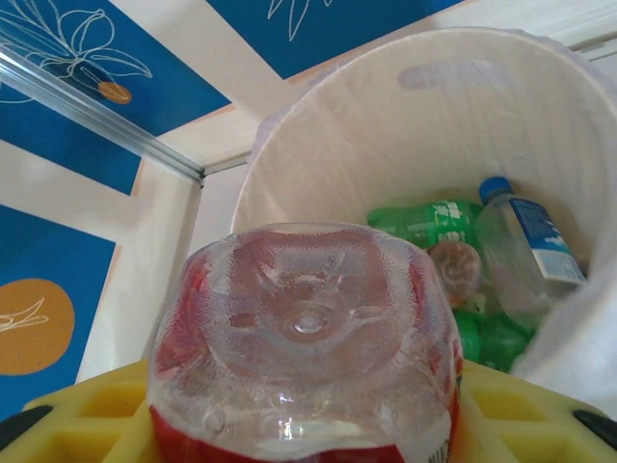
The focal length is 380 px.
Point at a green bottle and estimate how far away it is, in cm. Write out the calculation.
Pixel: (424, 220)
Edges: (368, 224), (473, 224)
Span in the image = 473 − 368 = 105 px
Real span ≈ 10.9 cm
Depth = focal length × real span ÷ span in the image = 380 × 10.9 ÷ 105 = 39.4 cm
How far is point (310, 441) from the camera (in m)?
0.053
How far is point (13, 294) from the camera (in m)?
0.637
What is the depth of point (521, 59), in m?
0.231
